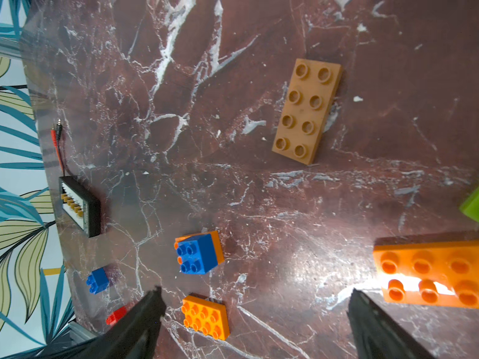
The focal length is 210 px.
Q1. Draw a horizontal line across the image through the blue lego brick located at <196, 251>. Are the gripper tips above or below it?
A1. Below

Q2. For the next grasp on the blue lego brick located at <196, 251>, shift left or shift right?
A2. left

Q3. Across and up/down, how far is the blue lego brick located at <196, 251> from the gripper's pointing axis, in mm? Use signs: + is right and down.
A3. [-57, 59]

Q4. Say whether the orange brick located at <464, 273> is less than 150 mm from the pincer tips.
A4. Yes

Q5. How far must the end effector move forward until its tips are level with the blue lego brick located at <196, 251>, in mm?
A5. 90

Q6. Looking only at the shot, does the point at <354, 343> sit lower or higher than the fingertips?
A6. Lower

